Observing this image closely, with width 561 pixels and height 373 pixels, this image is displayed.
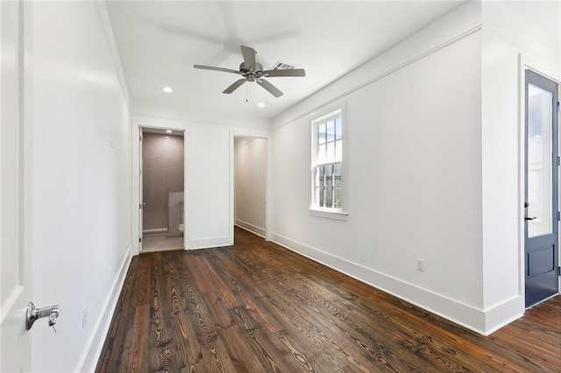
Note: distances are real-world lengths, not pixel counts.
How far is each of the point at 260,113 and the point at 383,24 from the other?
3.18 metres

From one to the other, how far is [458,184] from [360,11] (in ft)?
5.97

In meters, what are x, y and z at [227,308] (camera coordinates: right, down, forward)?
(-0.54, 1.24, 2.58)

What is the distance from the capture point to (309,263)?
160 inches

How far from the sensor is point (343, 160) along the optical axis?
3.64 m

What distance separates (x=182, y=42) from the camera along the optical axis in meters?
2.80

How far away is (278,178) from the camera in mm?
5480

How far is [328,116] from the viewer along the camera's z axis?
4047mm

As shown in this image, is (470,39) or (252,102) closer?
(470,39)

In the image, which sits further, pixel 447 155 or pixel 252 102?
pixel 252 102

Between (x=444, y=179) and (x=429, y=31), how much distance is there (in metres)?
1.47

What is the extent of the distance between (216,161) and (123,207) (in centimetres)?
196

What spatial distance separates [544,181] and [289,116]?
3.77 meters

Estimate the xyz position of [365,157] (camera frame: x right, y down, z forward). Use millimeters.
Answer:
(1101, -378, 3271)

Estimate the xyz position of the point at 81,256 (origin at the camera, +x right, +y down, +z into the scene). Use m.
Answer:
(-1.24, 0.44, 1.59)

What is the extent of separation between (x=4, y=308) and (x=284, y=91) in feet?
13.6

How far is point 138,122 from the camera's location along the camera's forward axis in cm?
460

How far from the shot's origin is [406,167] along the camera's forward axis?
9.06ft

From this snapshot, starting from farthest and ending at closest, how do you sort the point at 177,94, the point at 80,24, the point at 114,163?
the point at 177,94 → the point at 114,163 → the point at 80,24

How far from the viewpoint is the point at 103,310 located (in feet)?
7.01

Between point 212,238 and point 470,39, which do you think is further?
point 212,238

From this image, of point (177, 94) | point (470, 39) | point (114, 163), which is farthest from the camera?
point (177, 94)

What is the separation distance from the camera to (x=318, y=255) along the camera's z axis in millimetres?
4137
